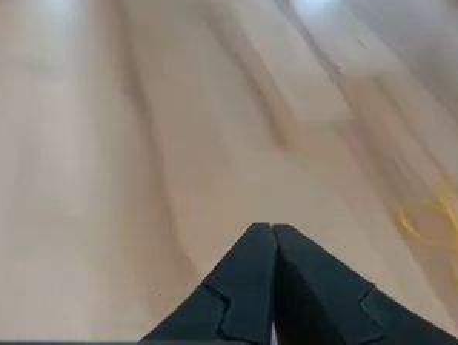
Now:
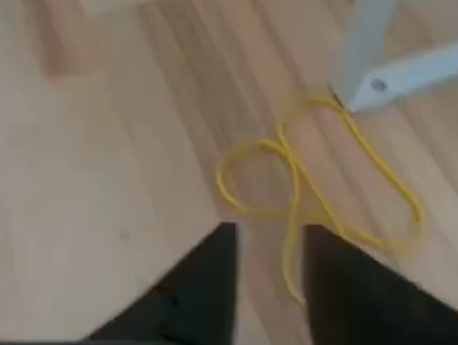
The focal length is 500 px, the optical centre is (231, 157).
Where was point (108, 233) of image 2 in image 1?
[332, 240]
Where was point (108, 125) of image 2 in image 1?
[323, 182]
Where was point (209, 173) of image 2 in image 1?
[394, 217]
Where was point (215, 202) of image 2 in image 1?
[401, 233]
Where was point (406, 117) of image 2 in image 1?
out of view
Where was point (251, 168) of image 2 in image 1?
[422, 218]
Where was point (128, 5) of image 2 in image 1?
[326, 120]
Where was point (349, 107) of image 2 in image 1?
out of view
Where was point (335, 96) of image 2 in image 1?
out of view
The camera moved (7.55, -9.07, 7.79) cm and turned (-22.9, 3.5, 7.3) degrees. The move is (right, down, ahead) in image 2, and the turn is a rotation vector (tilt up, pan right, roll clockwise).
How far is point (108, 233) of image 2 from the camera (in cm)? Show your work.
Same point in image 1: (332, 240)
Lens distortion: small
With the camera's turn undone = (332, 240) rotated by (22.9, -3.5, -7.3) degrees = (299, 26)
Disparity in y = 26 - 233 = -207 px
Pixels from centre = 26 - 157 = -131 px
Depth = (focal length × move down - pixels from centre × move ahead) / disparity = (500 × (-9.07) - (-131) × 7.79) / (-207) = (-4535 - (-1020.49)) / (-207) = -3514.51 / (-207) = 17.0 cm
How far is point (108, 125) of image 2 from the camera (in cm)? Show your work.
Same point in image 1: (323, 182)
Lens distortion: small
With the camera's turn undone = (323, 182) rotated by (22.9, -3.5, -7.3) degrees = (286, -35)
Disparity in x = 286 - 108 = 178 px
Pixels from centre = 286 - 231 = 55 px
Depth = (focal length × move right - pixels from centre × move ahead) / disparity = (500 × 7.55 - 55 × 7.79) / 178 = (3775 - 428.45) / 178 = 3346.55 / 178 = 18.8 cm
